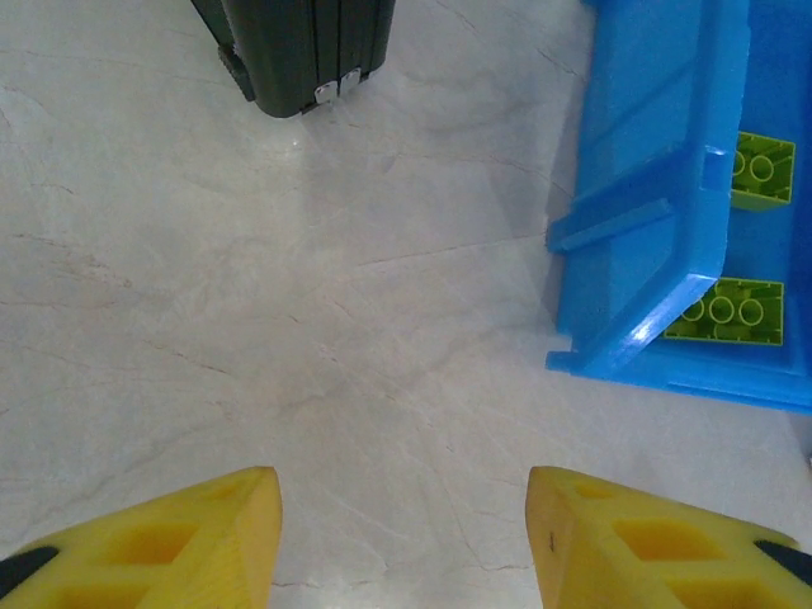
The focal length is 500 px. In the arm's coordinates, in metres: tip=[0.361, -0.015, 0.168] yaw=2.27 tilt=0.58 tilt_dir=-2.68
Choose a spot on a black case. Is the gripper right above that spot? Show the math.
Black case: at (294, 53)
Spot straight below the gripper: (353, 412)
Gap right in the picture ≈ -0.026 m
Gap up in the picture ≈ 0.134 m
Picture right, in the arm's axes = (cos(yaw), sin(yaw)) = (cos(2.27), sin(2.27)) = (-0.644, 0.765)
Picture up, in the arm's axes = (-sin(yaw), cos(yaw)) = (-0.765, -0.644)
Move = gap right * picture right + gap up * picture up = -0.026 * (-0.644, 0.765) + 0.134 * (-0.765, -0.644) = (-0.086, -0.106) m
Target = tip + move = (0.361, -0.015) + (-0.086, -0.106) = (0.275, -0.121) m
Distance to move = sqrt((-0.086)^2 + (-0.106)^2) = 0.136 m
Lined up (within 0.02 m)? 0.136 >= 0.02, so no
